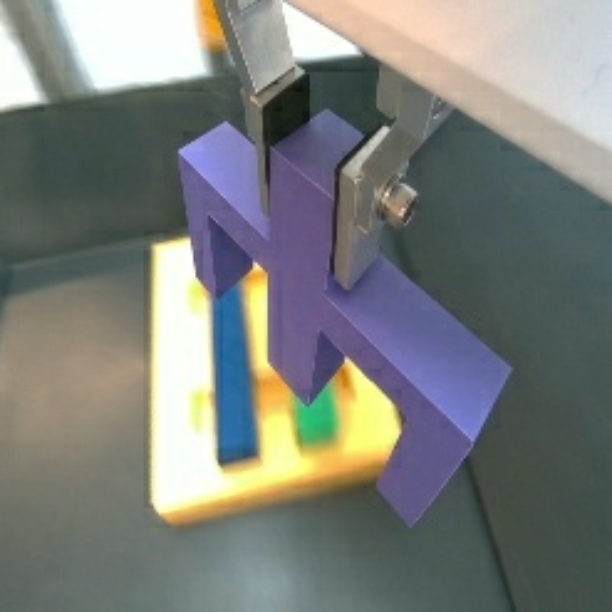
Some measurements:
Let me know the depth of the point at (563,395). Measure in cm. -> 34.5 cm.
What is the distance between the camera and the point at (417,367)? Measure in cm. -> 13.3 cm.
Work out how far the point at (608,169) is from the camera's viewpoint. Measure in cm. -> 6.3 cm.
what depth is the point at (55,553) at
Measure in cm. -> 36.5 cm.
